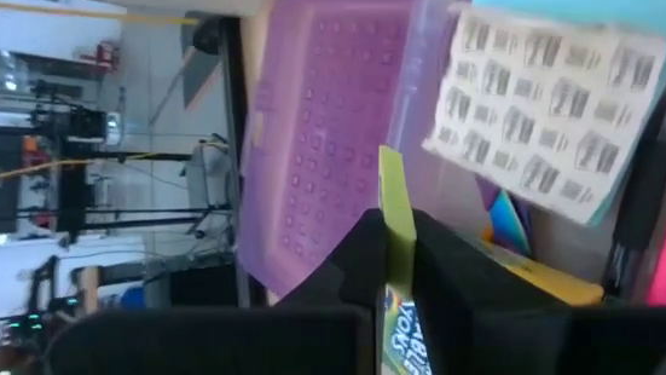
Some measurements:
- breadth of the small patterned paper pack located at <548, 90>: 0.08 m
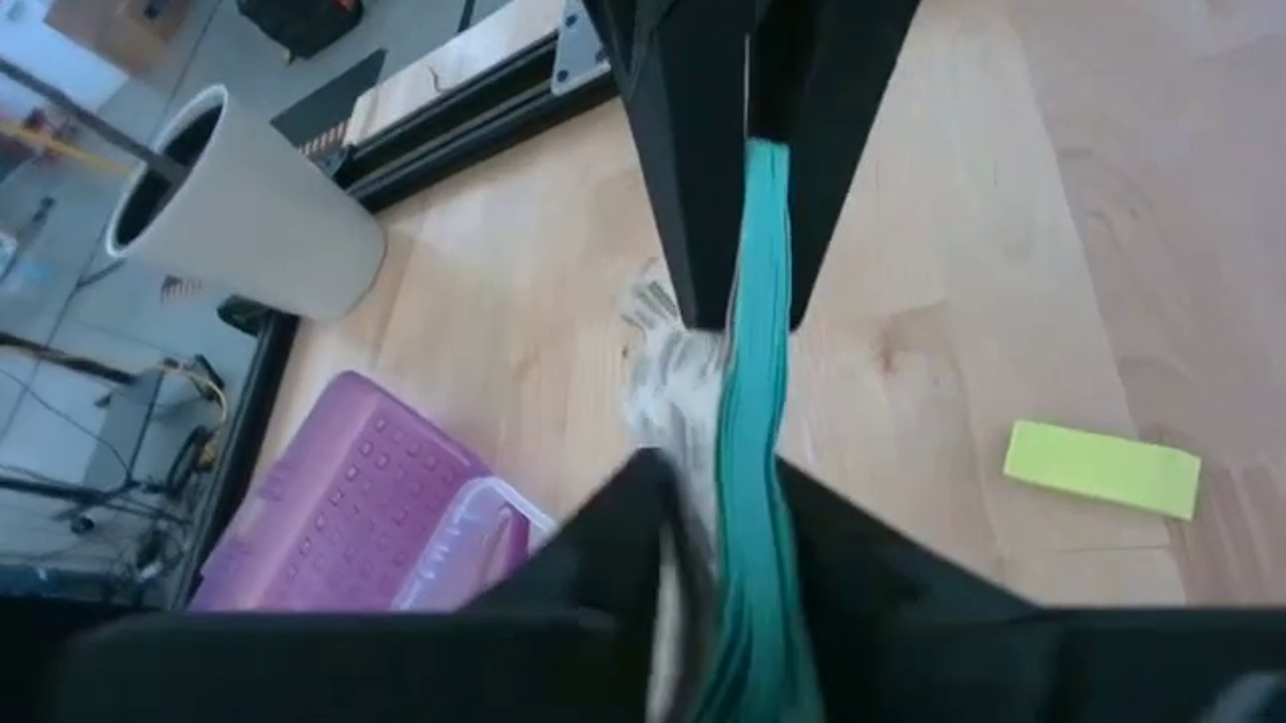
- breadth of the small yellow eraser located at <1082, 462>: 0.02 m
